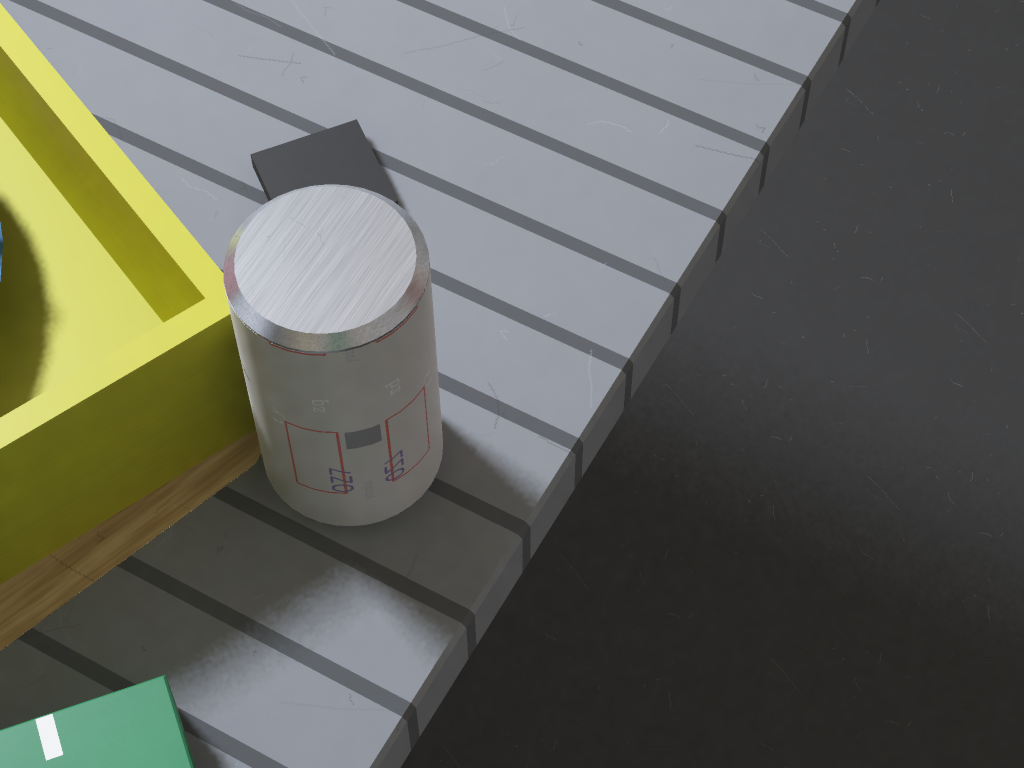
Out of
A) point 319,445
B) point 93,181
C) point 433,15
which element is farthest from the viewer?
point 433,15

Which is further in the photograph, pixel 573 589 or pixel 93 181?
pixel 573 589

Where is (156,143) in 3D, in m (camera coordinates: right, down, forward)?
(-0.146, -0.098, 0.820)

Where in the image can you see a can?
(338, 351)

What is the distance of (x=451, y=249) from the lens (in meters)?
0.790

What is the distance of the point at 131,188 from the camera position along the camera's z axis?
2.337ft

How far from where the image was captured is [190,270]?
69.3 cm

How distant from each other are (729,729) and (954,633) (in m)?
0.209

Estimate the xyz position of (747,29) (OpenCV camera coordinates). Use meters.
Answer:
(0.100, -0.151, 0.851)

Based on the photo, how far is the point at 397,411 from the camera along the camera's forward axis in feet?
2.187

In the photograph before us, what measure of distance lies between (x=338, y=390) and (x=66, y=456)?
0.106 m

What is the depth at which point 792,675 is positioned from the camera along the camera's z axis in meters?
1.642

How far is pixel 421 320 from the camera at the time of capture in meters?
0.643

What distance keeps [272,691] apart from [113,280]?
0.186 m

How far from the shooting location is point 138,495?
728mm

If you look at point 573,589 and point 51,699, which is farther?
point 573,589

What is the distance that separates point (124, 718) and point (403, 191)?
25.4cm

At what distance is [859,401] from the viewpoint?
178.4 centimetres
